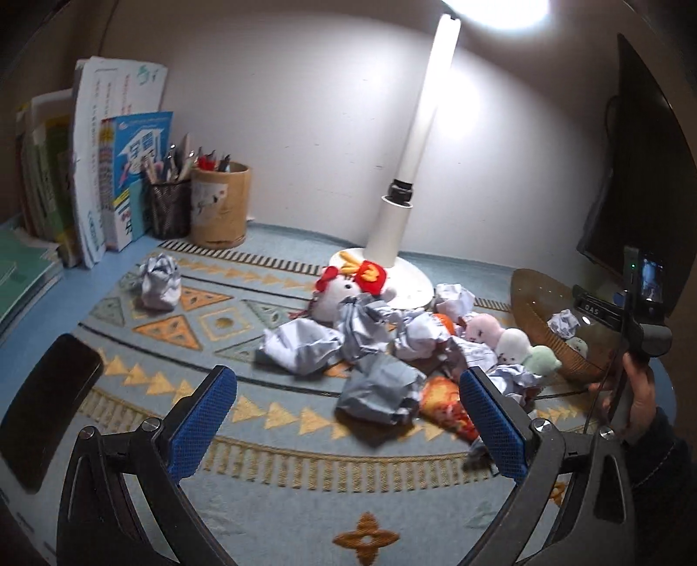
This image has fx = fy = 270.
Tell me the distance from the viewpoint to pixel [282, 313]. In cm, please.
29.5 cm
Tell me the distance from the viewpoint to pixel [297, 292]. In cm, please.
33.4 cm
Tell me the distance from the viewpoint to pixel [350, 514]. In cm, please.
13.6 cm
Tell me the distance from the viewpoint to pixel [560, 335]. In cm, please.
33.8 cm
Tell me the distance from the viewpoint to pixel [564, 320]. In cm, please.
35.1 cm
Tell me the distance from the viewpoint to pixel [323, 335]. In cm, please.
23.2 cm
